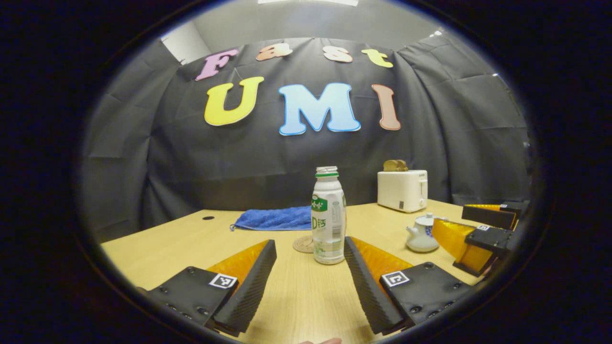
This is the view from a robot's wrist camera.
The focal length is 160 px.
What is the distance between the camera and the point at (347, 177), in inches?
It's 27.2 in away.
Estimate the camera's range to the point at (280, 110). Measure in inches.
I'd estimate 25.7 in.
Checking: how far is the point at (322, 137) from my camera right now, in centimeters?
Its depth is about 66.6 cm.
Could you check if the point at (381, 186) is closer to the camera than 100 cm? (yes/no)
Yes
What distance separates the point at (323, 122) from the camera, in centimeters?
That's 66.2 cm.
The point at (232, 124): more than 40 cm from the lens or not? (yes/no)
Yes
